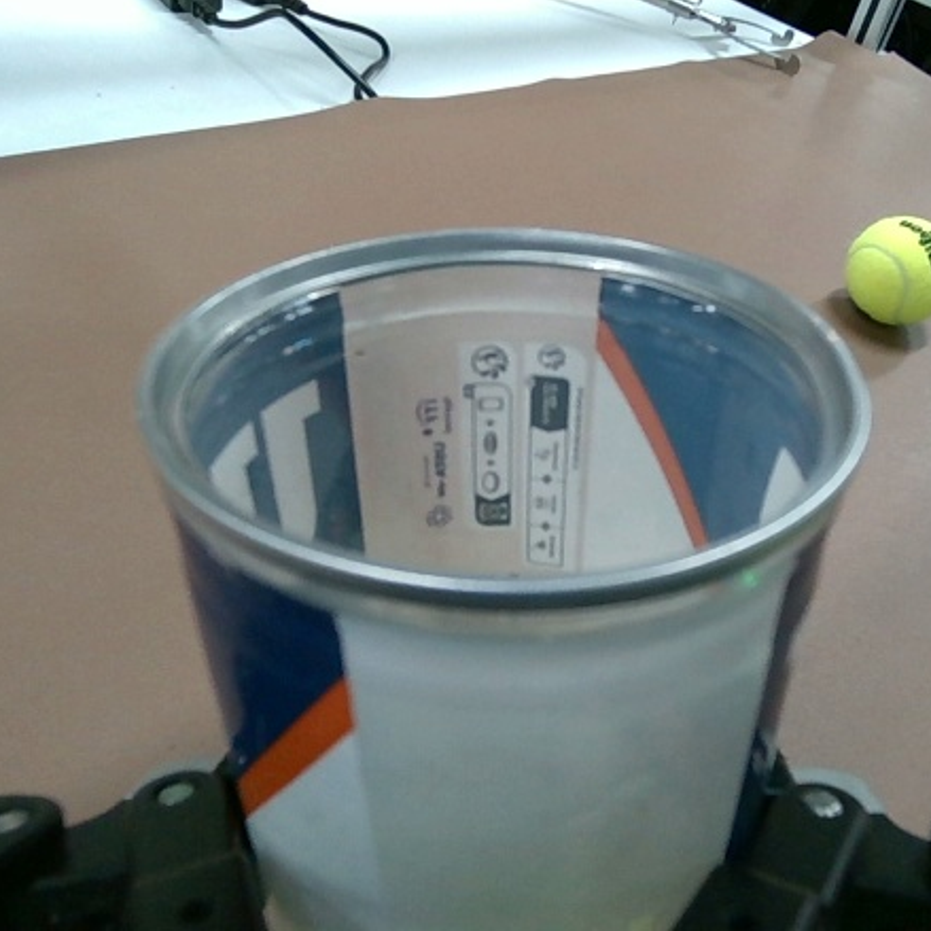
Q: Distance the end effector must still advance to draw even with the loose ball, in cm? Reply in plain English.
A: I'd say 34.3 cm.
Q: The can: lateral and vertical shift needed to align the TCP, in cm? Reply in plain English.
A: 0.5 cm right and 3.9 cm up should do it.
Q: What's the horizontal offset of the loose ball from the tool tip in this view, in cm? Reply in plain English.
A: Roughly 20.9 cm right.
